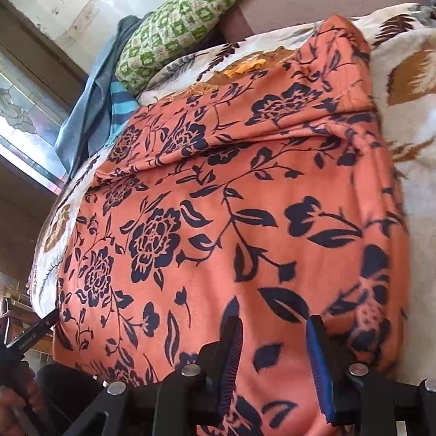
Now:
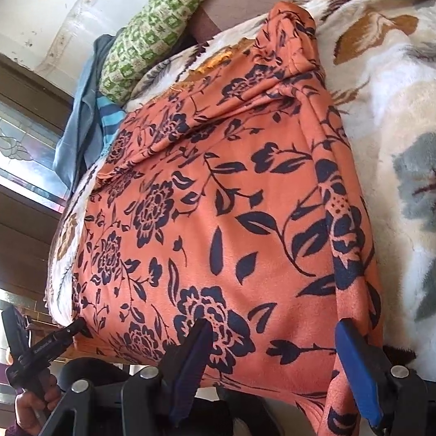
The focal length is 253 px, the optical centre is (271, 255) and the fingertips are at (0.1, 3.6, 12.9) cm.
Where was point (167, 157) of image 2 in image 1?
[177, 174]
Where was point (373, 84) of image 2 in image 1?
out of view
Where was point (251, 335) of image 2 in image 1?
[262, 426]
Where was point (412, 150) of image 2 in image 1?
out of view
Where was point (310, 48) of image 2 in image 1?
[367, 81]
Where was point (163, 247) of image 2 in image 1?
[162, 294]
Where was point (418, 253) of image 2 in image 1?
out of view
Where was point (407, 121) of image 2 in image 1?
out of view
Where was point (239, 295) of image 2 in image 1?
[254, 385]
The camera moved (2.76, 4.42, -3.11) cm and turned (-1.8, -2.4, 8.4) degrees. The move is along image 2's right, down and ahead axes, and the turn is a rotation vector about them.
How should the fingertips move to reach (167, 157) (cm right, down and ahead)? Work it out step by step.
In image 1: (177, 174)
Lens distortion: too large to triangulate
Depth ≈ 28.3 cm
Right of the camera ≈ -13.2 cm
Down from the camera ≈ -12.4 cm
From the fingertips = (right, down, depth) - fingertips = (-13.2, -12.4, 28.3) - (0.1, 3.6, 12.9) = (-13.3, -16.0, 15.4) cm
Is that point where the fingertips would close? no
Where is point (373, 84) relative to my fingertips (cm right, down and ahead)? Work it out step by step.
In image 1: out of view, so can't triangulate
Depth ≈ 14.3 cm
Right of the camera ≈ 7.5 cm
Down from the camera ≈ -12.6 cm
From the fingertips = (right, down, depth) - fingertips = (7.5, -12.6, 14.3) - (0.1, 3.6, 12.9) = (7.4, -16.2, 1.4) cm
Is that point where the fingertips would close? no
